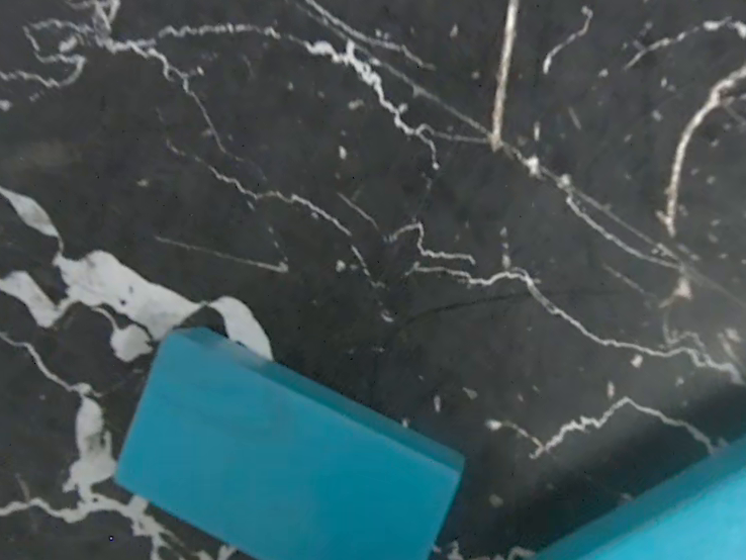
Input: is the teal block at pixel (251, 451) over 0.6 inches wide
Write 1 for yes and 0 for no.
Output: 1
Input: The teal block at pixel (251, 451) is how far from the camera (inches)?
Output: Measured from the camera, the teal block at pixel (251, 451) is 4.9 inches away.
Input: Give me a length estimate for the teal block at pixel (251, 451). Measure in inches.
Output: Measured end to end, the teal block at pixel (251, 451) is approximately 2.4 inches.
